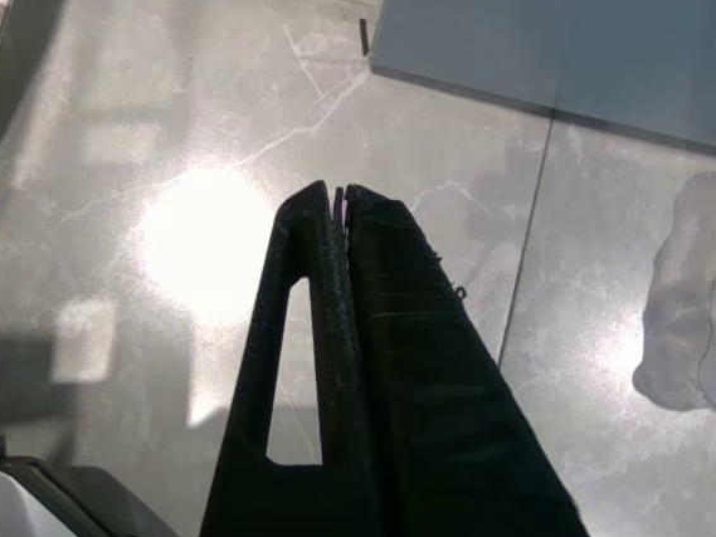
### Say the depth of the spot at [486, 62]. A rough figure will do. Write numbers in words.
Seventy-five centimetres

### Estimate depth: the floor at [174, 242]. A rough figure will do. Write numbers in words.
Eighty-two centimetres

### For my depth test, please say which of the spot at [672, 43] and the spot at [692, 185] is the farther object.
The spot at [692, 185]

### Need the closer of the spot at [663, 379] and the spot at [585, 22] to the camera.
The spot at [585, 22]

